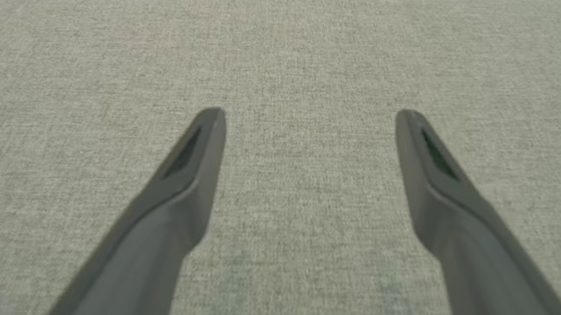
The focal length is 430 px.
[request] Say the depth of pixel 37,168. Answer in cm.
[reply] About 16 cm.
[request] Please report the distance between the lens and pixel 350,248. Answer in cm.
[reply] Depth: 15 cm.
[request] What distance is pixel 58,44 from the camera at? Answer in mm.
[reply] 215 mm or so.
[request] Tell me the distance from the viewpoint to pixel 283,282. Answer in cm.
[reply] About 14 cm from the camera.
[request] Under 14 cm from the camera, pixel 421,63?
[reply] No
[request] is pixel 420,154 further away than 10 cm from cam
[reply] No
